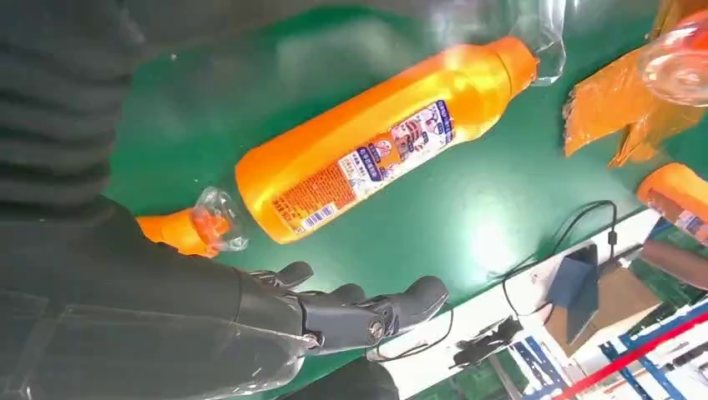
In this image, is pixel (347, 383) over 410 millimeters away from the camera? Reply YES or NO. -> YES.
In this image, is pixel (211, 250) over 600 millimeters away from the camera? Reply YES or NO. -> NO.
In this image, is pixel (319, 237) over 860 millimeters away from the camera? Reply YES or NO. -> NO.
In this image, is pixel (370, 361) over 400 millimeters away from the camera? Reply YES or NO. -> YES.
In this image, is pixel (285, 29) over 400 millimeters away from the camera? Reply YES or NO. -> NO.
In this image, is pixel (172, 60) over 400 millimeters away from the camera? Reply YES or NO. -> NO.
